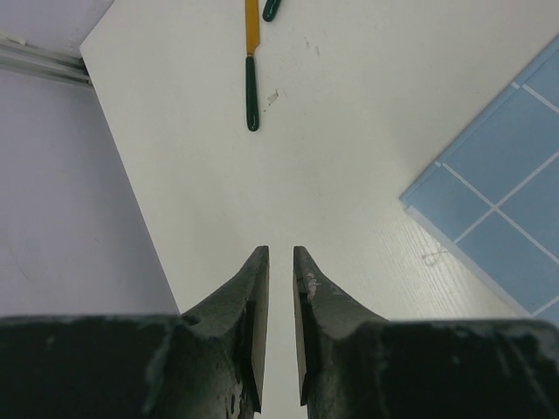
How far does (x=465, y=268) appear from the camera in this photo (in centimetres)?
29.9

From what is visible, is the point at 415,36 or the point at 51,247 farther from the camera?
the point at 51,247

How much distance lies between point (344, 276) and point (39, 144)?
45.9 cm

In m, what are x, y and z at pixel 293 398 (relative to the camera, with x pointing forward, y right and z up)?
(0.401, 0.011, -0.225)

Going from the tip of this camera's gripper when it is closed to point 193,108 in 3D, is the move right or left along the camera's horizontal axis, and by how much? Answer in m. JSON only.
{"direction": "left", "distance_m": 0.114}

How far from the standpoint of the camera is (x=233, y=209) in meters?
0.417

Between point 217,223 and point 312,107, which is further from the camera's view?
point 217,223

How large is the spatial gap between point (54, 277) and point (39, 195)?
11.4 centimetres

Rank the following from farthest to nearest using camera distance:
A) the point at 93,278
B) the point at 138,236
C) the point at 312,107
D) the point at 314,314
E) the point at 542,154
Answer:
the point at 138,236, the point at 93,278, the point at 312,107, the point at 542,154, the point at 314,314

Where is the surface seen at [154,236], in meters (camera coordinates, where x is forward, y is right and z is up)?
(0.492, -0.189, -0.041)

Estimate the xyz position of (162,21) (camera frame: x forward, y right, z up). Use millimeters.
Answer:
(444, -161, 247)

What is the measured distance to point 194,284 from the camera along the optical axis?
0.462 metres

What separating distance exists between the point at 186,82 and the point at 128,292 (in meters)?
0.310

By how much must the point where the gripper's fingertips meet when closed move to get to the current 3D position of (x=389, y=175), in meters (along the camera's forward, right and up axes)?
(0.174, 0.102, 0.051)

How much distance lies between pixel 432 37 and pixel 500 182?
13.8 centimetres

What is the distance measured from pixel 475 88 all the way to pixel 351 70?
11.2 cm

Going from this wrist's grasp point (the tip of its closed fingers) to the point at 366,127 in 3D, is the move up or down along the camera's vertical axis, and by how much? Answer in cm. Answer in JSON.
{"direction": "up", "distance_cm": 9.8}

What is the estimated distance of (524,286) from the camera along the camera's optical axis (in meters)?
0.278

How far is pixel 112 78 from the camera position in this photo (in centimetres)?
50.4

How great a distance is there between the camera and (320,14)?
1.116 feet

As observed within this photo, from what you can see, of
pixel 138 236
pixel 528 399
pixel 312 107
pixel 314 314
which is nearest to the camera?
pixel 528 399

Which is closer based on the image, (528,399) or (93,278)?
(528,399)

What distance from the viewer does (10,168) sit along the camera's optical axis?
43.6 cm

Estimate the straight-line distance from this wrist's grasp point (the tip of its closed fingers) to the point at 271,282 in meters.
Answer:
0.261

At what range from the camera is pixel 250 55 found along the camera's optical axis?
37.9 centimetres

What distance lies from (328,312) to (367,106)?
286 millimetres

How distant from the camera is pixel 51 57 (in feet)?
1.718
